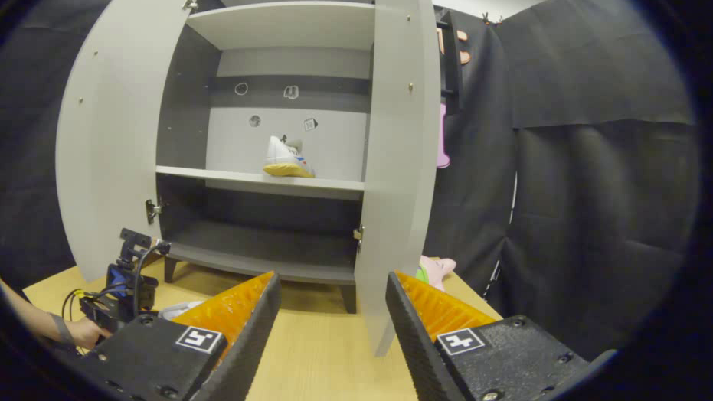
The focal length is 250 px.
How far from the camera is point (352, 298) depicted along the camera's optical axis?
1.671ft

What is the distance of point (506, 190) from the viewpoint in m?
0.985

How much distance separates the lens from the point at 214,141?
2.148 ft

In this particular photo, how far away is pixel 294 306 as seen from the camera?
1.685 feet

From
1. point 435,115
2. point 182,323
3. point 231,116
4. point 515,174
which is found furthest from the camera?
point 515,174

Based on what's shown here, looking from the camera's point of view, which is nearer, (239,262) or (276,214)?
(239,262)

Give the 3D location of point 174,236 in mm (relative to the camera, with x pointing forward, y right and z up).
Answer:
(498, -462, -119)

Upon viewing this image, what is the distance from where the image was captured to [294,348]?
0.377 m

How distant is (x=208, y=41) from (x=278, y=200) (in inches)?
23.94

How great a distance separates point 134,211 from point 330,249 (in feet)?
1.535

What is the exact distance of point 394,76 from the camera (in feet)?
0.858

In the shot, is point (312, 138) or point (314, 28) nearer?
point (314, 28)

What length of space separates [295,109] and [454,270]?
1.030 meters

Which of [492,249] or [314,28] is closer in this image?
[314,28]

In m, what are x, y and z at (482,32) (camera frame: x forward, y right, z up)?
(0.862, 0.708, 0.968)

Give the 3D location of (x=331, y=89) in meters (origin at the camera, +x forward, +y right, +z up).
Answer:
(0.645, -0.066, 0.369)

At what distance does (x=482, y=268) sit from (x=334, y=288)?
0.845 metres

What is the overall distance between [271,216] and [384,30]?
62.6cm

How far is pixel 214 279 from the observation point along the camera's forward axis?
54.6 cm

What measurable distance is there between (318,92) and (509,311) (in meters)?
1.368

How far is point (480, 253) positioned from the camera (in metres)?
1.055

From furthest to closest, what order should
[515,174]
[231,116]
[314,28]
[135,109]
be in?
[515,174]
[231,116]
[314,28]
[135,109]

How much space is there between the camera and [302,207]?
0.705m
